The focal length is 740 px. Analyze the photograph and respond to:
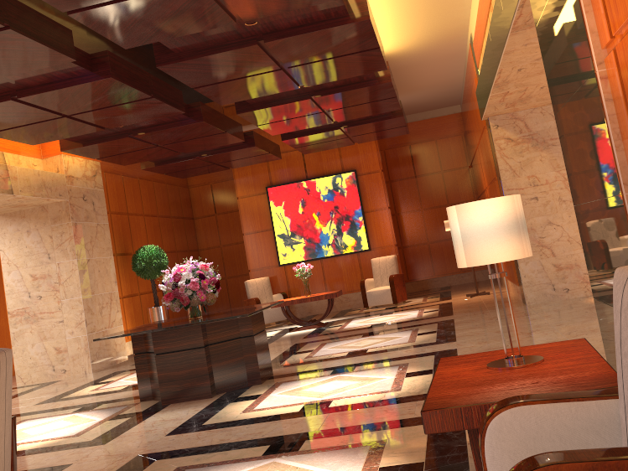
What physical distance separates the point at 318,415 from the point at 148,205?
11002mm

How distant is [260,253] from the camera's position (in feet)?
52.8

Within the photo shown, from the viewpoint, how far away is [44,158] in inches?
467

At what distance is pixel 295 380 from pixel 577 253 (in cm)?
499

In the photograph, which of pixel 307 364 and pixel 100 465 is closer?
pixel 100 465

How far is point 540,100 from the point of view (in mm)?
9958

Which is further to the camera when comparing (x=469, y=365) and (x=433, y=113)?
(x=433, y=113)

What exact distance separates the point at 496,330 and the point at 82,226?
6.96 m

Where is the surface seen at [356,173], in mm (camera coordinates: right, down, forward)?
(906, -1325, 15691)

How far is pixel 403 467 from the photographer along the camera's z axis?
3.99 metres

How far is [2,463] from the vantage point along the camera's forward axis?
3918 millimetres

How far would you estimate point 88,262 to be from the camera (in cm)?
1214

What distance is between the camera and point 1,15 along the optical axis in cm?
550

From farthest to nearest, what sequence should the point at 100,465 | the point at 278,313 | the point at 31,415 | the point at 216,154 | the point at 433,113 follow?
the point at 433,113 > the point at 278,313 > the point at 216,154 > the point at 31,415 > the point at 100,465

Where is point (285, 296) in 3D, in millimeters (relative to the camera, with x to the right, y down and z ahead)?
(-582, 1231, 15292)

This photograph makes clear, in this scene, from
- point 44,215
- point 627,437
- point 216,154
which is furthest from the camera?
point 216,154

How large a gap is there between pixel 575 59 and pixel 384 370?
4025 millimetres

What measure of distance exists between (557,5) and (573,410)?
8.35 ft

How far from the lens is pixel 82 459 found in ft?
18.2

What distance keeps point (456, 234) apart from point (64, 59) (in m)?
4.59

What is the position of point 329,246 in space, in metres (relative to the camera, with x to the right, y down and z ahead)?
(0.34, 0.23, 15.77)

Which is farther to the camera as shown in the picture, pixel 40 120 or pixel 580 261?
pixel 580 261

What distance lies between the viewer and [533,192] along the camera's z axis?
10562mm
